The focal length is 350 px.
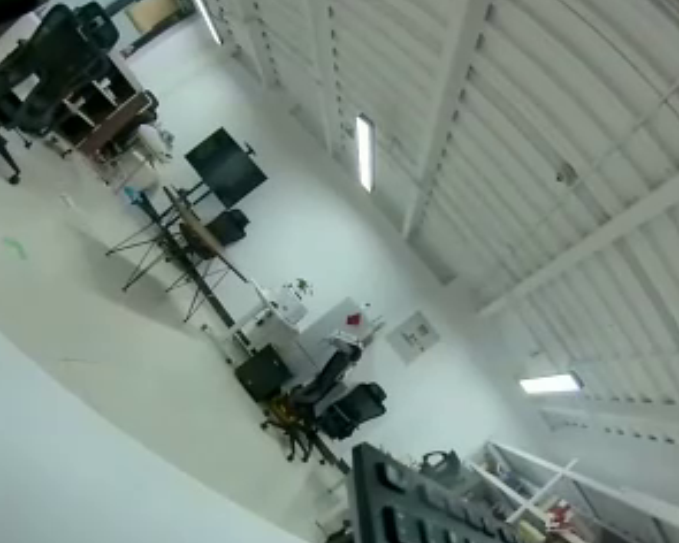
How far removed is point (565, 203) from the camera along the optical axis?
220.5cm

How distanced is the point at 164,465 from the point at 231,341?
374.8cm

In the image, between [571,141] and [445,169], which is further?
[445,169]

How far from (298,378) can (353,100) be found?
122.87 inches

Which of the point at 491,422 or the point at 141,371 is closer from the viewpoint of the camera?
the point at 141,371

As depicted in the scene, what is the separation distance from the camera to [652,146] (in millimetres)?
1418

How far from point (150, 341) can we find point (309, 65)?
11.529 feet

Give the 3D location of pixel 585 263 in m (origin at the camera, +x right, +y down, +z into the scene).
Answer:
(1.781, -0.161, 2.268)

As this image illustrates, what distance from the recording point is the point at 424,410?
3.758 metres

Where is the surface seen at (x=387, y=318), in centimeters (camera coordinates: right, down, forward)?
(58.1, 55.4, 418.6)

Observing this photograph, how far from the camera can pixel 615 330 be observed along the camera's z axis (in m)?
2.251

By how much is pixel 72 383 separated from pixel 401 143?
3.481 m

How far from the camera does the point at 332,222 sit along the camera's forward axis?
4681mm

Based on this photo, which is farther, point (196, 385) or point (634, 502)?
point (196, 385)

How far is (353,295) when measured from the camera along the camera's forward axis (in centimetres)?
431.2

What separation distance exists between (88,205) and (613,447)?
5.647 meters

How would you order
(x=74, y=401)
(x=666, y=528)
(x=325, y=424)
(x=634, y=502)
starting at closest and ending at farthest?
(x=74, y=401), (x=666, y=528), (x=634, y=502), (x=325, y=424)

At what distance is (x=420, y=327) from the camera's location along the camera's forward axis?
13.507 feet

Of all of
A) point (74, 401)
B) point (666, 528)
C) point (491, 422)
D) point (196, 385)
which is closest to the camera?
point (74, 401)

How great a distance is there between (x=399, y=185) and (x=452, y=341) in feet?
6.574

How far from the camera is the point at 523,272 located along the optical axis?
309.6cm

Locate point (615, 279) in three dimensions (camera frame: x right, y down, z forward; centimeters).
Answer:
(189.3, -6.4, 205.2)

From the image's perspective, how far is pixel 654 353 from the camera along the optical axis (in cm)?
193.3
